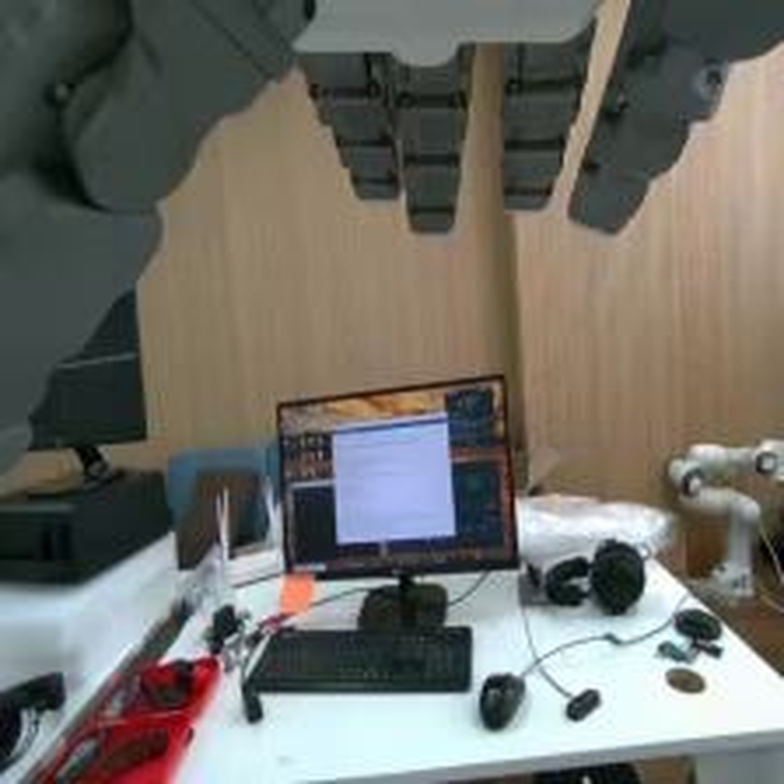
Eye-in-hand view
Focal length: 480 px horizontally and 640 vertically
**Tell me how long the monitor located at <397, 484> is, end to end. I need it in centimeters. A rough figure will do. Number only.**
51

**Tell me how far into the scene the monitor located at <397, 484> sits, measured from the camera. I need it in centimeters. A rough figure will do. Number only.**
108

